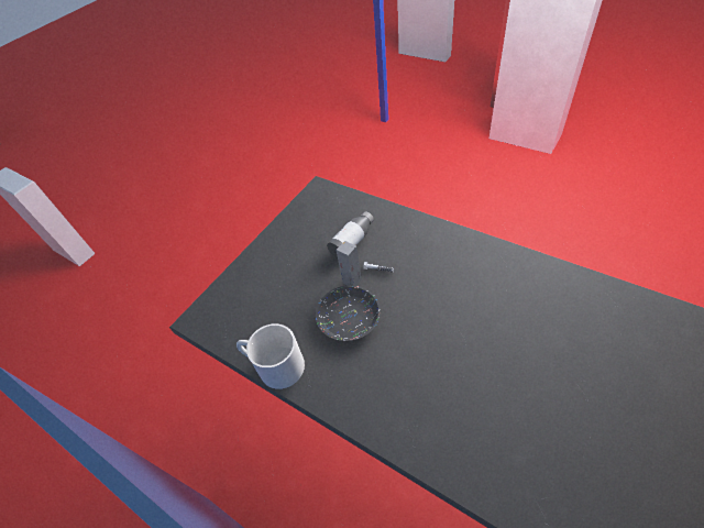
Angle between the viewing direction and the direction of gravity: 40 deg
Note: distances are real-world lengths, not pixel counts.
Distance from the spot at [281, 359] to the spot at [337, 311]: 15 cm
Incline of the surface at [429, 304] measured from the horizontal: 0 deg
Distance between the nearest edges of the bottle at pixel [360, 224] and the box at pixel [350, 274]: 4 cm
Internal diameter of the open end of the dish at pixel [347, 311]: 12 cm
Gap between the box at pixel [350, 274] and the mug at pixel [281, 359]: 18 cm
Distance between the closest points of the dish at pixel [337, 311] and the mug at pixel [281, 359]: 6 cm
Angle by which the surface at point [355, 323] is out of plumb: 90 deg
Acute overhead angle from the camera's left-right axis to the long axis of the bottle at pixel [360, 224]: 53 deg
